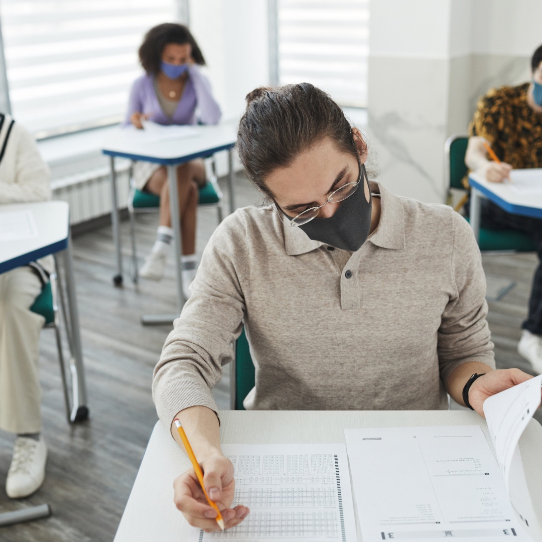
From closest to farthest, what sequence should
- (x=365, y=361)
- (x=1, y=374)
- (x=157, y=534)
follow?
(x=157, y=534), (x=365, y=361), (x=1, y=374)

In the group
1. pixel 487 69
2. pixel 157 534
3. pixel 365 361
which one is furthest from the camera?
pixel 487 69

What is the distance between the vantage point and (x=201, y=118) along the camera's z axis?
11.8ft

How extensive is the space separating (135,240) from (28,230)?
2228 millimetres

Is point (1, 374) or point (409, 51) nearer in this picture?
point (1, 374)

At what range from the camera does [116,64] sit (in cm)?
466

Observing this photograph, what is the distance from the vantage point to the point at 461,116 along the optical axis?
4020 millimetres

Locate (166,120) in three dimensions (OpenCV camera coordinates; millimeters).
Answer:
(-573, -827, 3562)

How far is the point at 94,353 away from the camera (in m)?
2.89

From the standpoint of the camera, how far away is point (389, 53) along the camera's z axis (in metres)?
3.92

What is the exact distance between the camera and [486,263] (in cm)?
376

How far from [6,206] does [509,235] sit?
194 cm

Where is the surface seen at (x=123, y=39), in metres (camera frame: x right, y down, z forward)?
(-1.06, -1.66, 4.65)

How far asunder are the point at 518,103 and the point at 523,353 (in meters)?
1.12

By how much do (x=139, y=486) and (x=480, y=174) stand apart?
2.03 meters

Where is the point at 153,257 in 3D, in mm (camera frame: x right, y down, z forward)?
(-599, -70, 3295)

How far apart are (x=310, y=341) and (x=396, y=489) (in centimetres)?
36

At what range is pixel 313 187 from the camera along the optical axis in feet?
3.57

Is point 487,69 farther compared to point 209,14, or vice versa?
point 209,14

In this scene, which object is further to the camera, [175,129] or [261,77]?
[261,77]

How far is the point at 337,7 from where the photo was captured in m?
5.15

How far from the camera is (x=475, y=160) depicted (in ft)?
8.84

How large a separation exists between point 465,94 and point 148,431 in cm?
290
